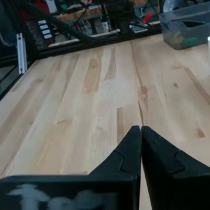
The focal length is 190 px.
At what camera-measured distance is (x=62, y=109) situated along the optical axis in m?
0.426

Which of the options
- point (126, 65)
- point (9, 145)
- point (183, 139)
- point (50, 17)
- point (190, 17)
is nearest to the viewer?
point (183, 139)

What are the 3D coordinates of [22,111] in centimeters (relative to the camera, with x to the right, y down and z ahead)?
(-19.0, 1.5, 46.1)

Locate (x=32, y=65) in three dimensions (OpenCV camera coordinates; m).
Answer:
(-0.267, -0.149, 0.738)

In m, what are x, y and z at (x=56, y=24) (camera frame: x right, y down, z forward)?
(-0.177, -0.298, 0.721)

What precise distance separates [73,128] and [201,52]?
14.94 inches

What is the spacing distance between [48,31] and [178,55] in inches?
19.86

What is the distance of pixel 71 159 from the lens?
0.986ft

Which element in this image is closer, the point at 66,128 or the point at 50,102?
the point at 66,128

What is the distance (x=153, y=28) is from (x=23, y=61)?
1.573 ft

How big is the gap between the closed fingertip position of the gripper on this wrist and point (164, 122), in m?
0.214

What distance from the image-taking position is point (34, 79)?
61.0 cm

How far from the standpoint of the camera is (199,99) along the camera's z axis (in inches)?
13.03

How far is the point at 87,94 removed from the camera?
1.479 ft

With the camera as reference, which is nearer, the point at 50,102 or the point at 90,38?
the point at 50,102

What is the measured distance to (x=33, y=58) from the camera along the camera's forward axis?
30.21 inches

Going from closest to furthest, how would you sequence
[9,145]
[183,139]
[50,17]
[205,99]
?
[183,139] < [205,99] < [9,145] < [50,17]

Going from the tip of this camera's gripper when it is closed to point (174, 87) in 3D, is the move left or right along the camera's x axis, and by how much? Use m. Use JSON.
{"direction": "right", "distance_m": 0.121}

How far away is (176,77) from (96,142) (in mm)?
233

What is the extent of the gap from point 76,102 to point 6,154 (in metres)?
0.164

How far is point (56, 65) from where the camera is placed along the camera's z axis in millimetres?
669

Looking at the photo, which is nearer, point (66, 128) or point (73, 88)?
point (66, 128)

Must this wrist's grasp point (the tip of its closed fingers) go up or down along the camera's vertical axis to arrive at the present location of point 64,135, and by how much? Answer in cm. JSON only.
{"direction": "down", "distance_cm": 3.5}

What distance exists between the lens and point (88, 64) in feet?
1.992

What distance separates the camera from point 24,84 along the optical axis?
1.958 ft

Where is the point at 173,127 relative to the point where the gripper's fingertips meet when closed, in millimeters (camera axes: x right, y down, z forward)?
(87, 17, 187)

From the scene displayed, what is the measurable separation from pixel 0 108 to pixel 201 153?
1.547 feet
